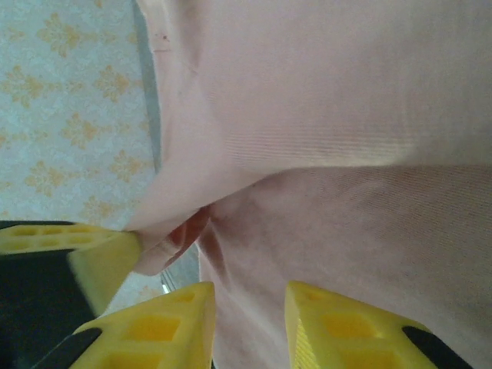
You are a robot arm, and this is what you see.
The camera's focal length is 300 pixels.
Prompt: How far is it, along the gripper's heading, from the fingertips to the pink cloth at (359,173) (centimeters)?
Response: 3.2 cm

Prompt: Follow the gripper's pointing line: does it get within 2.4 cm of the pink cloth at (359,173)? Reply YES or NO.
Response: NO

